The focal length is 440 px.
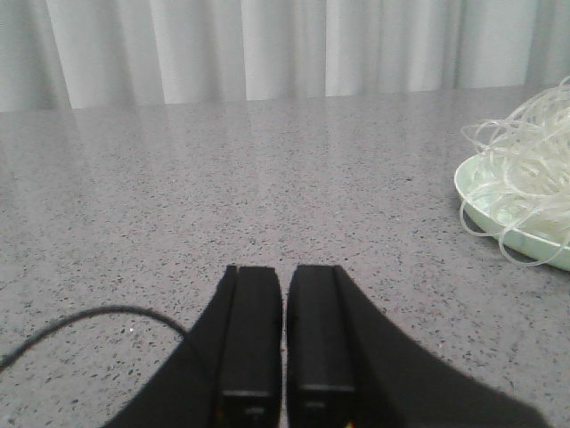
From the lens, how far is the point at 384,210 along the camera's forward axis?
1.082 ft

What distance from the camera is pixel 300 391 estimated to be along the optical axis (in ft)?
0.247

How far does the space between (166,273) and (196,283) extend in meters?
0.025

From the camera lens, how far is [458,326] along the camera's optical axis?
21.5 centimetres

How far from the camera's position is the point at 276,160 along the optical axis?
44.0cm

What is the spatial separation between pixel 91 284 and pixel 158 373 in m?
0.218

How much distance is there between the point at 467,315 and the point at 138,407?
0.198m

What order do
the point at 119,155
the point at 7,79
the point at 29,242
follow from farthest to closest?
the point at 7,79
the point at 119,155
the point at 29,242

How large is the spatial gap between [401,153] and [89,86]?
51.8 centimetres

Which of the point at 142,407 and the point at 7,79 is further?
the point at 7,79

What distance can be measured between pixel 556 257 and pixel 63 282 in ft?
0.946

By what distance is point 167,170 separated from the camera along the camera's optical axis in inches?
17.13

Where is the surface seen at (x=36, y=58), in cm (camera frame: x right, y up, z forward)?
(-39.5, 21.5, 69.9)

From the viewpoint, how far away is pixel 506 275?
0.250 metres

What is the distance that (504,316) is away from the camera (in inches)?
8.69

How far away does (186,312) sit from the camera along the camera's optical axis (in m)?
0.237

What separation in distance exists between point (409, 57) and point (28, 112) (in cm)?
60.3

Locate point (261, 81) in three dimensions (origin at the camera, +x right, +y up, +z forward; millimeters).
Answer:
(-38, 178, 692)

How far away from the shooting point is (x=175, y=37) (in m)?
0.671

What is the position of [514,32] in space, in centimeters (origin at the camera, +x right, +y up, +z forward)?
(33.6, 23.8, 64.8)

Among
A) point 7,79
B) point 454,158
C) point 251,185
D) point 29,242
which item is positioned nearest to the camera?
point 29,242

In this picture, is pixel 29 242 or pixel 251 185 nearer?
pixel 29 242
